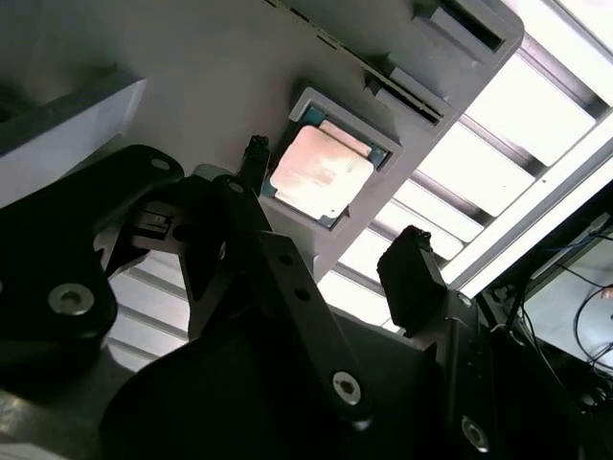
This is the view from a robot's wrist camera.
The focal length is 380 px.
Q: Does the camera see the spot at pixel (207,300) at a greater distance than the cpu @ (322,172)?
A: No.
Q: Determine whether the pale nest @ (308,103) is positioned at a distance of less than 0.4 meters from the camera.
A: Yes.
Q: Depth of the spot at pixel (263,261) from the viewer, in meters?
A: 0.084 meters or so.
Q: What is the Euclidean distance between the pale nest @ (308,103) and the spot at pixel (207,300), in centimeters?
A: They're about 11.4 centimeters apart.
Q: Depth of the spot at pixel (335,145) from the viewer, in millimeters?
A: Its depth is about 186 millimeters.
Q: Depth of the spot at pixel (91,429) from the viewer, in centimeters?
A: Somewhere near 5.3 centimeters.
